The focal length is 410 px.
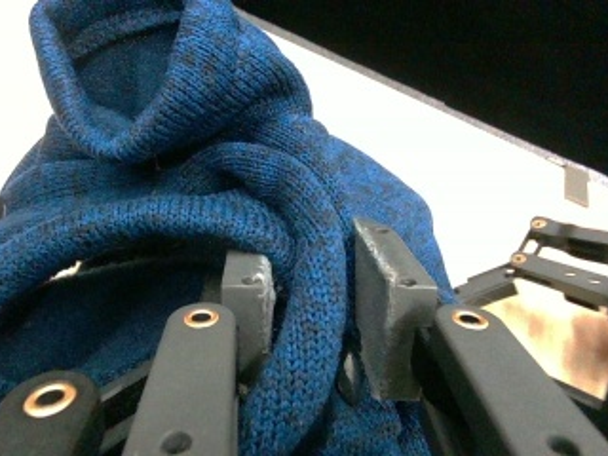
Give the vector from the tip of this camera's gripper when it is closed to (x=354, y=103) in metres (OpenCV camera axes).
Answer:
(0.043, -0.117, 0.254)

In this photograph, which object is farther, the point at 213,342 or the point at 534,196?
the point at 534,196

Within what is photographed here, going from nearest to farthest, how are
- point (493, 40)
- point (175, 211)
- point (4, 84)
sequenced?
point (175, 211), point (4, 84), point (493, 40)

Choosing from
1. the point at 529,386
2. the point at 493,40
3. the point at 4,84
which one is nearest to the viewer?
the point at 529,386

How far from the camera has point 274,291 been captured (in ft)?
0.287

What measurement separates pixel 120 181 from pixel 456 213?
267 millimetres

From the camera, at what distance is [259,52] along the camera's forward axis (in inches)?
3.71

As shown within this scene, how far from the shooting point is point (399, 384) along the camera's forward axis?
3.14 inches

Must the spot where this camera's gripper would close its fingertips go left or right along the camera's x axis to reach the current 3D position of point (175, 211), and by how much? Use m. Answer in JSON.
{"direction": "left", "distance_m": 0.029}

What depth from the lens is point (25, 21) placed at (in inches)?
13.02

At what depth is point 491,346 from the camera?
0.066 meters

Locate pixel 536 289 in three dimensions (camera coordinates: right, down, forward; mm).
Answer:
(156, 42, 288)

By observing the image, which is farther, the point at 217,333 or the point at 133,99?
the point at 133,99

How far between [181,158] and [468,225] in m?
0.259

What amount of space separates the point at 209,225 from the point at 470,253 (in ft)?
0.813

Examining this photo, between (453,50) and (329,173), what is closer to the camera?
(329,173)

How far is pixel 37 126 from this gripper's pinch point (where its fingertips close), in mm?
252

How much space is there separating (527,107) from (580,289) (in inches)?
26.05

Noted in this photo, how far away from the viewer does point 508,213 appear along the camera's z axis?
12.90 inches

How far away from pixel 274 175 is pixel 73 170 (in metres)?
0.051

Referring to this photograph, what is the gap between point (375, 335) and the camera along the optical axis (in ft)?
0.271

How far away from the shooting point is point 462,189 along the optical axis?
1.092ft

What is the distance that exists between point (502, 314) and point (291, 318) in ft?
0.758

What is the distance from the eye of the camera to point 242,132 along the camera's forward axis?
10.2cm

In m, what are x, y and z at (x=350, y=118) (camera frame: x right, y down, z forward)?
(0.039, -0.093, 0.353)

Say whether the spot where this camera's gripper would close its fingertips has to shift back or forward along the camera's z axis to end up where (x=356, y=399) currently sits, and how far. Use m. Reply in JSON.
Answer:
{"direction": "back", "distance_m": 0.027}

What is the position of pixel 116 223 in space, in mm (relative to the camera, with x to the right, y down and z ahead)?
(-39, -1, 83)
